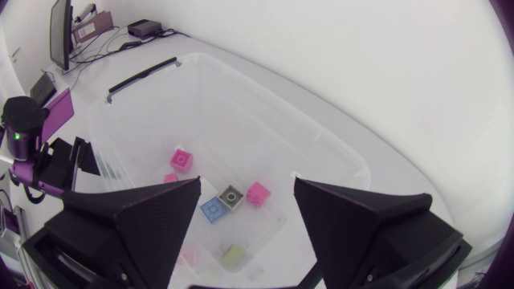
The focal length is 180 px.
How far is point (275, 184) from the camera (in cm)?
32.0
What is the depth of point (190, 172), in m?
0.317
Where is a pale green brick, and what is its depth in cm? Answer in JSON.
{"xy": [233, 254], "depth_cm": 23.5}
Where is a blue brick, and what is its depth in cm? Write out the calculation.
Pixel: (213, 209)
Opposite edges: (208, 200), (220, 218)
Span in pixels = sqrt((220 - 208)**2 + (218 - 200)**2) = 22 px
True span ~ 3.2 cm
Distance = focal length * true span / span in pixels = 180 * 3.2 / 22 = 26.2 cm
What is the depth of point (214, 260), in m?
0.226
